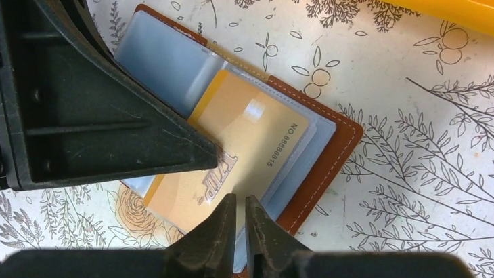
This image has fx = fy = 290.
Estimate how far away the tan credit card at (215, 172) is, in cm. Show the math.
Actual size: about 8.4 cm
Endpoints: (181, 229), (265, 94)
Size in the image = sqrt((265 - 181)^2 + (229 - 94)^2) = 159 px
Depth = focal length * actual size / size in the image = 290 * 8.4 / 159 = 15.3 cm
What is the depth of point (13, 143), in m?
0.12
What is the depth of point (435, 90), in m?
0.14
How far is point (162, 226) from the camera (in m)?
0.18
